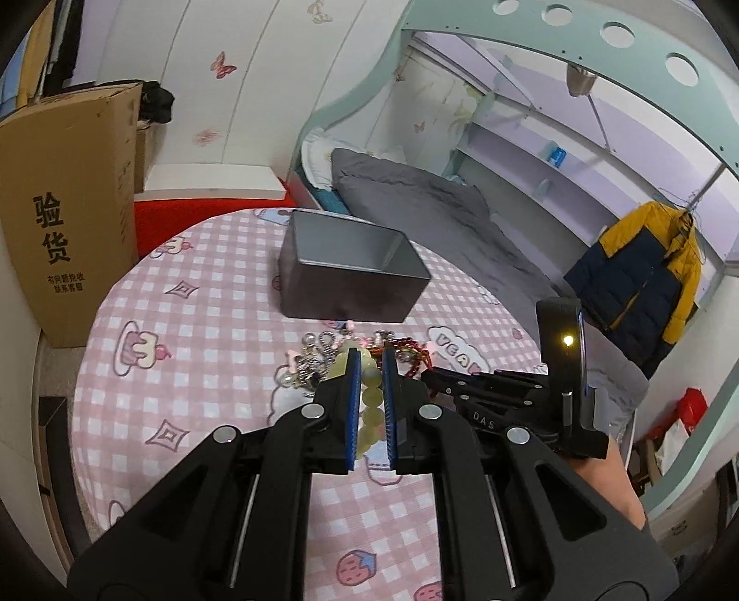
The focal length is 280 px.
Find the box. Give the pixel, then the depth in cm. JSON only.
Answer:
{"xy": [324, 296], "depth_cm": 25.8}

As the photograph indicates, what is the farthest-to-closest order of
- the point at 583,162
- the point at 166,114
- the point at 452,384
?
1. the point at 583,162
2. the point at 166,114
3. the point at 452,384

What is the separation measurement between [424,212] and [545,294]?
25.54 inches

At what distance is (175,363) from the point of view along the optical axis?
0.579 ft

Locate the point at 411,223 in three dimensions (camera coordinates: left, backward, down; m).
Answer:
(-0.156, -1.092, -0.241)

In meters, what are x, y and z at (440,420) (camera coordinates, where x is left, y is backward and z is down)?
(-0.019, -0.073, 0.038)

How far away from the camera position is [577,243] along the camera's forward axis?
4.173 feet

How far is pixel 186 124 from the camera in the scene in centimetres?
93.0

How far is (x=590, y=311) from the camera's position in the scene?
1094mm

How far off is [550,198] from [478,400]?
162.7 cm

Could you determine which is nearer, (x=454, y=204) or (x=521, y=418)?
(x=521, y=418)

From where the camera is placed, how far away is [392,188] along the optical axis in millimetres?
1287

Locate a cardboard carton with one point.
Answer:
[69,222]

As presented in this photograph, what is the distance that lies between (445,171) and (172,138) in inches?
69.86

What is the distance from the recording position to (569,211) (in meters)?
1.282

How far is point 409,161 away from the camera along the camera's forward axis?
173.9cm

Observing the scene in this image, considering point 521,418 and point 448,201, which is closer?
point 521,418

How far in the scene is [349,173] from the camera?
3.973 ft

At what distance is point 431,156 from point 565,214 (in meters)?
0.962

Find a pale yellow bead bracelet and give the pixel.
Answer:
(372, 402)
